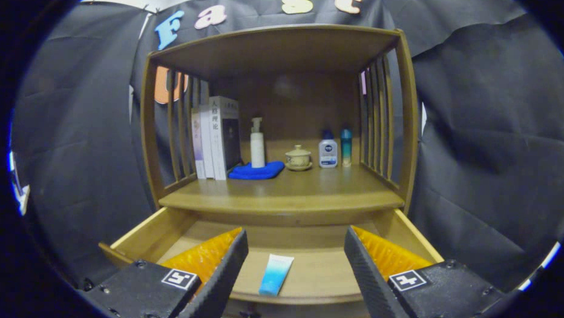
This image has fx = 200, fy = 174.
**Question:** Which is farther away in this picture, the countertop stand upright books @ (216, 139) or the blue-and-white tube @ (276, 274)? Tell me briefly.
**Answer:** The countertop stand upright books are farther.

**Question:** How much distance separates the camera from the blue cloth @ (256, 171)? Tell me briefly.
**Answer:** Depth: 21.4 in.

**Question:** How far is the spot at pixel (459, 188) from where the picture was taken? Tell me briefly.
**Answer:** 21.5 in, roughly.

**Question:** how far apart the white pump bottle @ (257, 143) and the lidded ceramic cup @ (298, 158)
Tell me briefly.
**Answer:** Close to 5.6 in.

